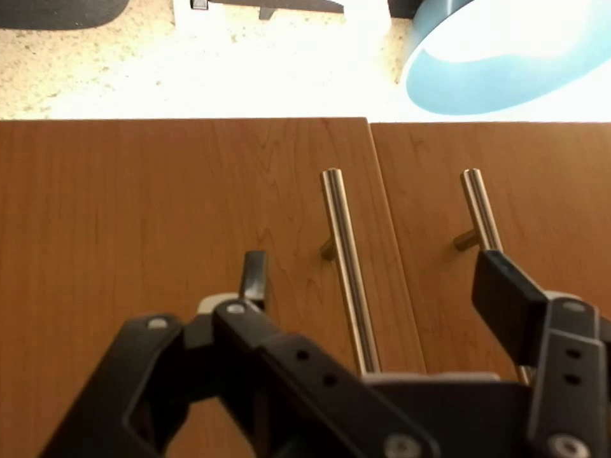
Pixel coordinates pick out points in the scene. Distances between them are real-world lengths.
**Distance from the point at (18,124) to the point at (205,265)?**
About 0.123 meters.

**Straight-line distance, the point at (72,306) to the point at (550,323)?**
Roughly 0.200 meters.

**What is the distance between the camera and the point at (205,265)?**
Around 0.242 meters.

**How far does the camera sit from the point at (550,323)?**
Roughly 0.113 meters from the viewpoint.

